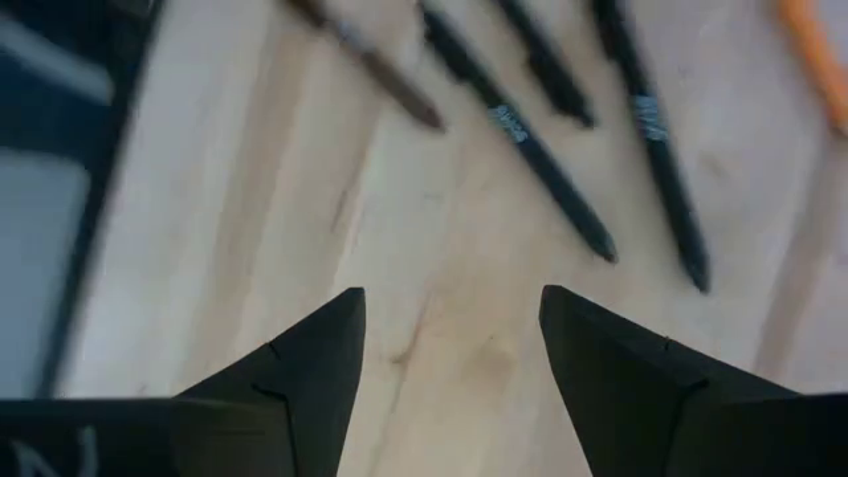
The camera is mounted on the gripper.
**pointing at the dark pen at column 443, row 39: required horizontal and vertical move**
0.1 centimetres to the left; 7.2 centimetres up.

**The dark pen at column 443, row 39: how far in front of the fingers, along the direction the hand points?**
Approximately 11.9 centimetres.

